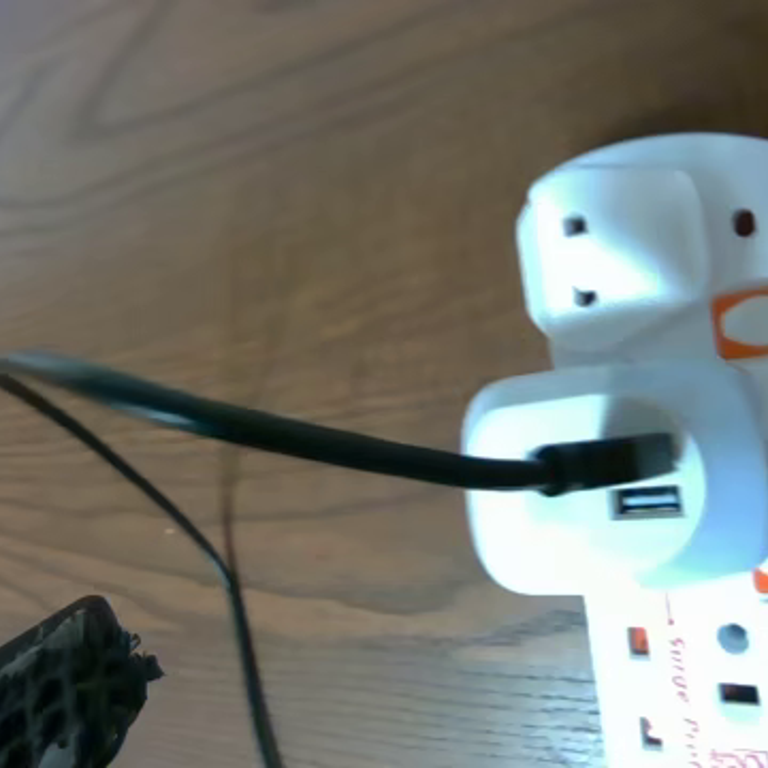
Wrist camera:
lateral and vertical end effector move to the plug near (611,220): right: 41 millimetres, up: 36 millimetres
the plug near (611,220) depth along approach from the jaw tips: 102 millimetres
